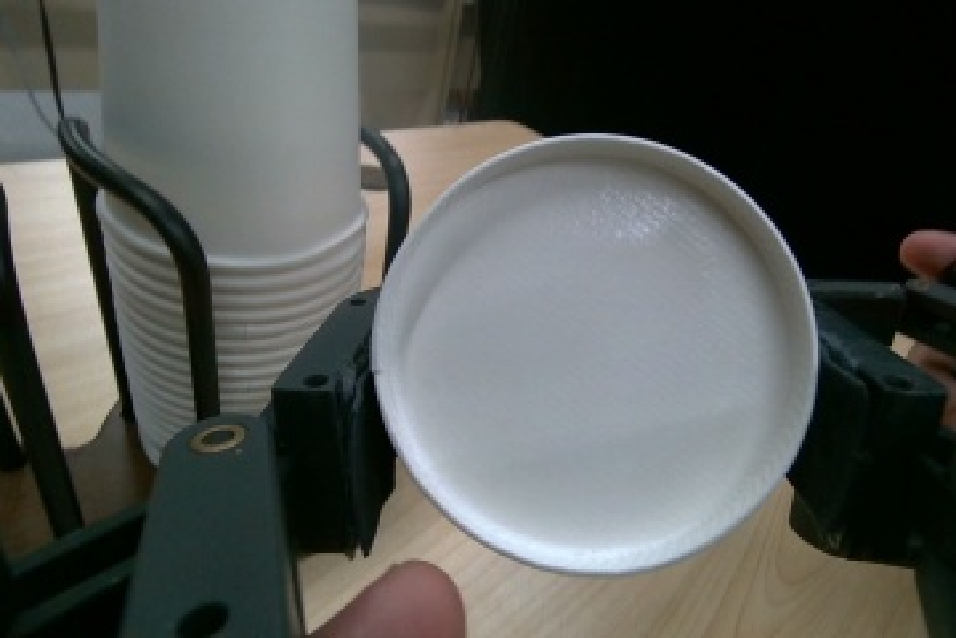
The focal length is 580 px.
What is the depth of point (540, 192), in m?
0.082
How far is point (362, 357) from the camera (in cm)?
8.3
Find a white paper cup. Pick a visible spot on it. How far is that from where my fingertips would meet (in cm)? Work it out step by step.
Where the fingertips would meet: at (570, 352), depth ≈ 11.2 cm
White paper cup: at (593, 349), depth ≈ 8.3 cm
Ahead = object depth - fingertip depth = 8.3 - 11.2 = -2.9 cm
Right of the fingertips ≈ 0.1 cm
Down from the fingertips ≈ -0.2 cm
Straight-line distance = √(ahead² + right² + down²) = √((-2.9)² + 0.1² + (-0.2)²) = 2.9 cm
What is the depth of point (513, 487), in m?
0.080
